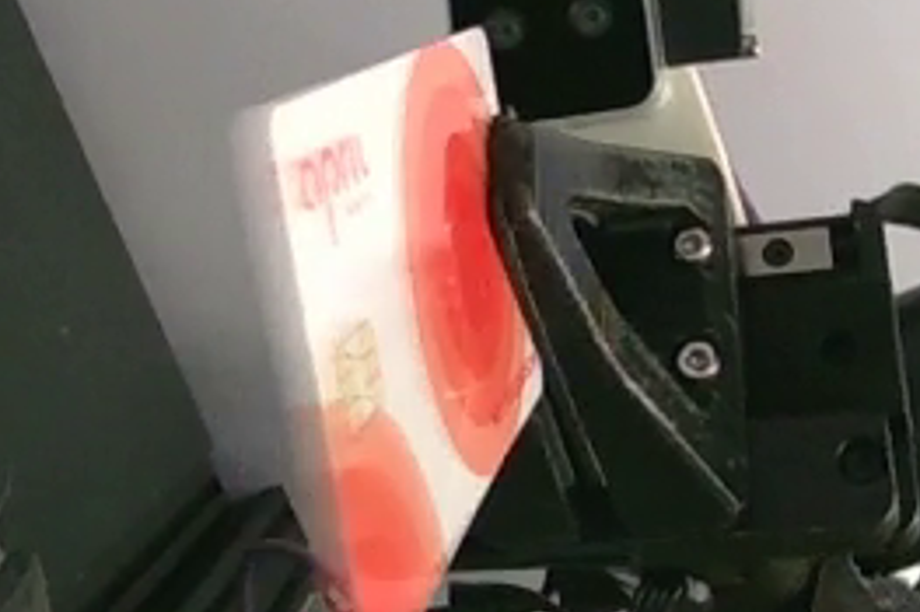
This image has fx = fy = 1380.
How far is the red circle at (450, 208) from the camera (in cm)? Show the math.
Actual span ≈ 5.2 cm
Endpoints: (426, 52), (491, 470)
Span in pixels = √((491 - 426)² + (470 - 52)²) = 423 px
Depth = focal length × actual span / span in pixels = 1380 × 5.2 / 423 = 17.0 cm
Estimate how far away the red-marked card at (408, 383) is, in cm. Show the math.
Actual span ≈ 5.4 cm
Endpoints: (362, 73), (438, 585)
Span in pixels = √((438 - 362)² + (585 - 73)²) = 518 px
Depth = focal length × actual span / span in pixels = 1380 × 5.4 / 518 = 14.4 cm
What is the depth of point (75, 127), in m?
0.805
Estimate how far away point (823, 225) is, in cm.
25.6
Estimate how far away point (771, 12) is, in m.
0.752
